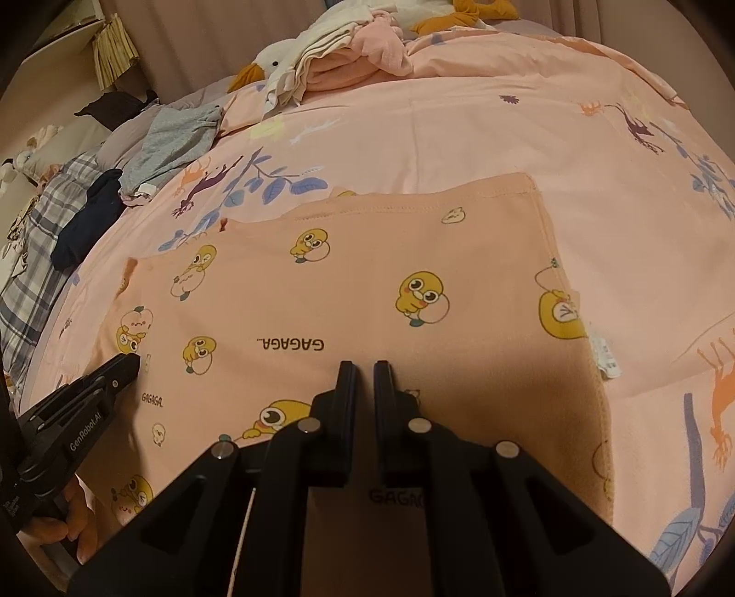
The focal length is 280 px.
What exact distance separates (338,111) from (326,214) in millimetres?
257

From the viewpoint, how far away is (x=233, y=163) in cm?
33.3

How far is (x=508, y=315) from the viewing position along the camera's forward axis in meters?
0.10

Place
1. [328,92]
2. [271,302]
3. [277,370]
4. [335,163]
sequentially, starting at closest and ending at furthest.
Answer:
[277,370] → [271,302] → [335,163] → [328,92]

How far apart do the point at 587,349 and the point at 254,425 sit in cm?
14.1

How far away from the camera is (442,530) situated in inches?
1.63

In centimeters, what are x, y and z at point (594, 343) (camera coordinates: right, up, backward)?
(10.0, -1.9, -9.4)

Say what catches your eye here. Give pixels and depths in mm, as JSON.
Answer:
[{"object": "garment", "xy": [367, 257], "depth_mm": 145}, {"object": "white label", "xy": [604, 353], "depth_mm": 90}]

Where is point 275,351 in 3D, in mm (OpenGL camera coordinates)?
(-44, -24, -126)

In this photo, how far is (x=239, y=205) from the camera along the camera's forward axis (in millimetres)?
243

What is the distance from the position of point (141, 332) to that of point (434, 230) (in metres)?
0.22

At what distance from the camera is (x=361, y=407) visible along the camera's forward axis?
0.333 feet

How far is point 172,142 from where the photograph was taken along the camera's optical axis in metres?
0.43

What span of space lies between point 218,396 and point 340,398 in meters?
0.07

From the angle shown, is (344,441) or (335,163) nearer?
(344,441)

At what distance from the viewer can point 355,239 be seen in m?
0.15

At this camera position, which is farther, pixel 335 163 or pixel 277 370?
pixel 335 163

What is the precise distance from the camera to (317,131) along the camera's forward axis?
30.8 cm
